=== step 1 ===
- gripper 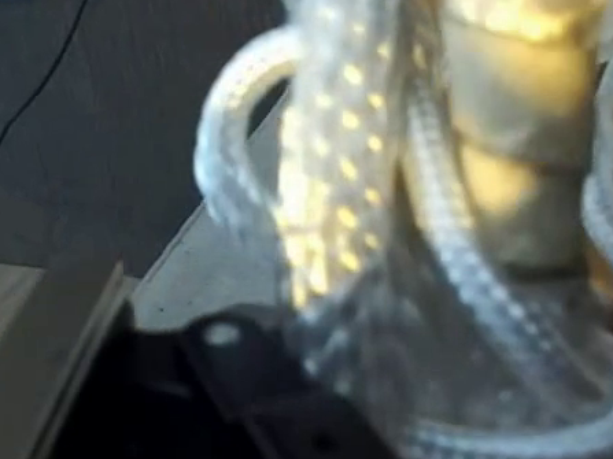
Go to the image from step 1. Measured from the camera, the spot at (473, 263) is thirteen centimetres away.
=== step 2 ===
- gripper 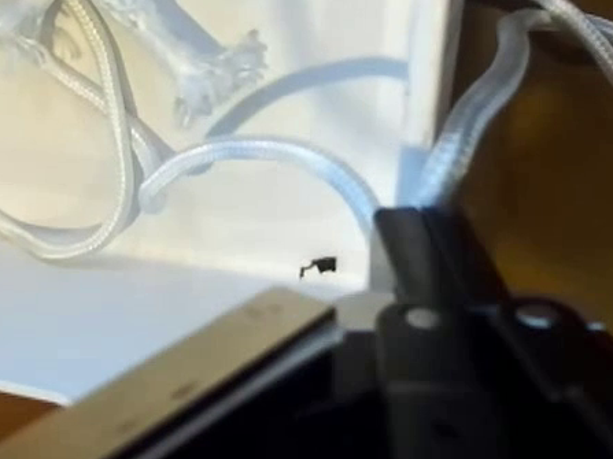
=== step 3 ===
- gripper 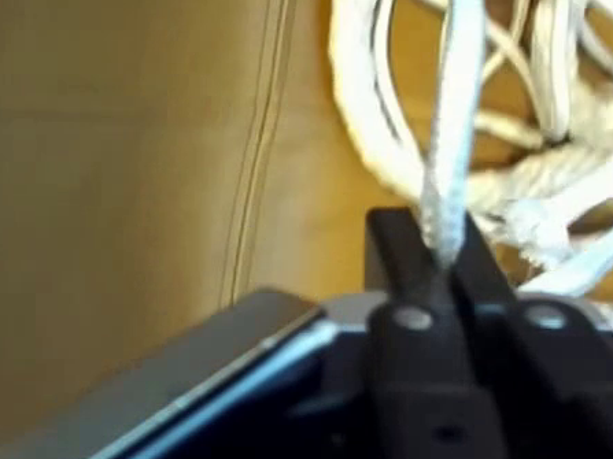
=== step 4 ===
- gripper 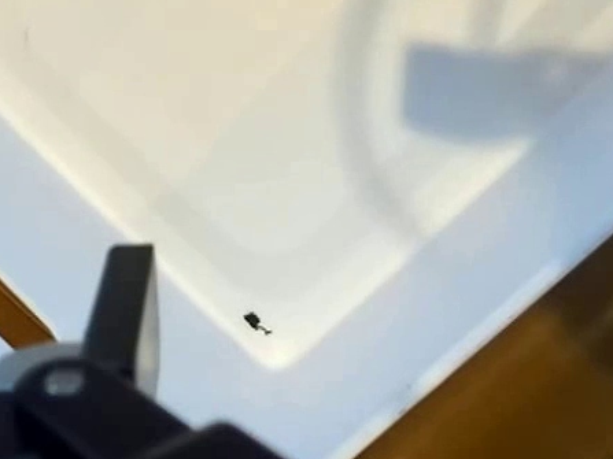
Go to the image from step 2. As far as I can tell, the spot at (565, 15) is thirty-four centimetres from the camera.
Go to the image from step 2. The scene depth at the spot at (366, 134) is thirty-five centimetres.
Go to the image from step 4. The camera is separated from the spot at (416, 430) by fifty-two centimetres.
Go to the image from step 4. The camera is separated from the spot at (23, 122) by fifty centimetres.
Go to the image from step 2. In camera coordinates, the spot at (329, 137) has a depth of thirty-five centimetres.
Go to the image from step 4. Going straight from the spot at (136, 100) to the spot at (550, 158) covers twenty centimetres.
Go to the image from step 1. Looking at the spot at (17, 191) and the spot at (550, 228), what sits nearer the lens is the spot at (550, 228).
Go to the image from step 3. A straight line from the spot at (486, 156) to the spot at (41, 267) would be twenty-one centimetres long.
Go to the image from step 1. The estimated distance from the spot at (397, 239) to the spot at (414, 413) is two centimetres.
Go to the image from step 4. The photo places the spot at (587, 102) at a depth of forty-four centimetres.
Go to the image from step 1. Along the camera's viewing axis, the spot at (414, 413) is thirteen centimetres out.
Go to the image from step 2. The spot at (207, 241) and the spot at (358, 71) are nine centimetres apart.
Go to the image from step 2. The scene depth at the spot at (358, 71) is thirty-five centimetres.
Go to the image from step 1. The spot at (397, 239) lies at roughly thirteen centimetres from the camera.
